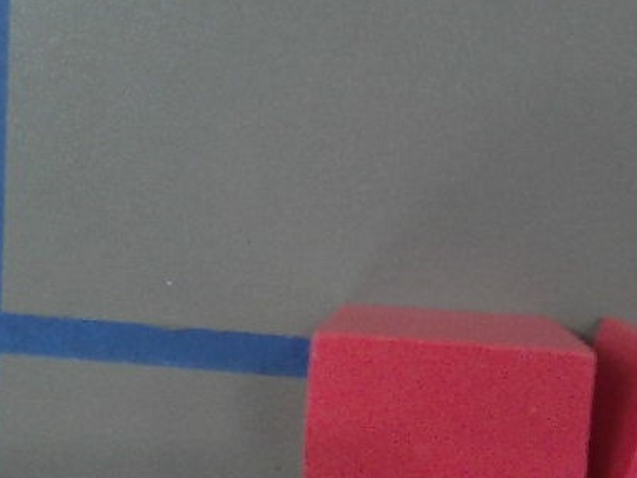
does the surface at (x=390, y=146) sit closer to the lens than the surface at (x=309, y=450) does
Nope.
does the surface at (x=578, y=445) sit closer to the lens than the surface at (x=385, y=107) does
Yep.
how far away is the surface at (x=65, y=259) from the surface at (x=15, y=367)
3.0 cm.
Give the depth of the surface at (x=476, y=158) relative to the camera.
18.0 cm.
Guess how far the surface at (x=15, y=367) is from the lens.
19.7 cm.
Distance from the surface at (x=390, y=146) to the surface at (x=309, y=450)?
7.8 cm.
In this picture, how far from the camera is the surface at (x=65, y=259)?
19.4 cm.
